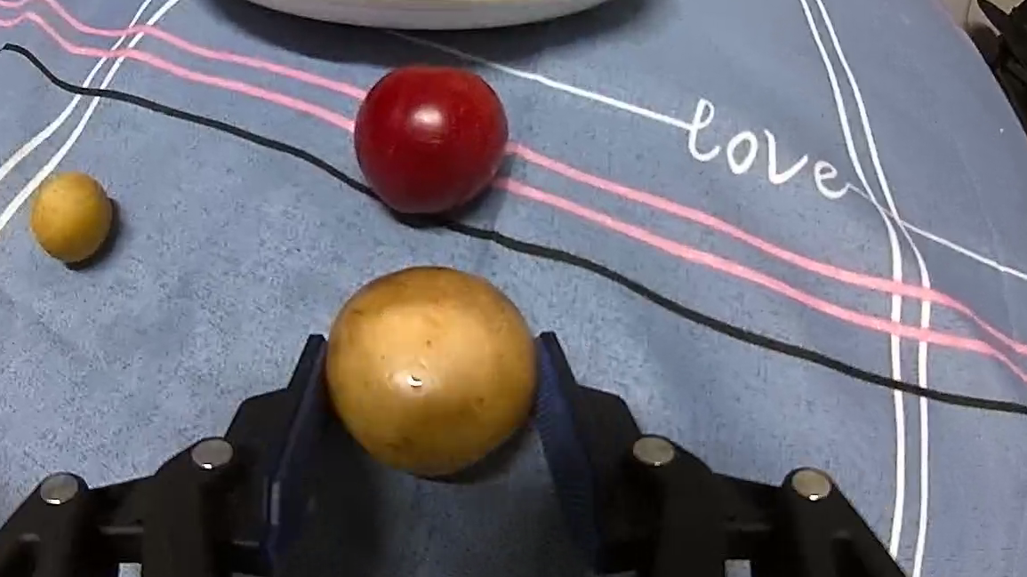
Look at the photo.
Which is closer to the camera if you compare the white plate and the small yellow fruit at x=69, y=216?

The small yellow fruit

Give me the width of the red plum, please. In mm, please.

41 millimeters

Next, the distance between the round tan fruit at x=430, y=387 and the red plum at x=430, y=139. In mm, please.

62 millimeters

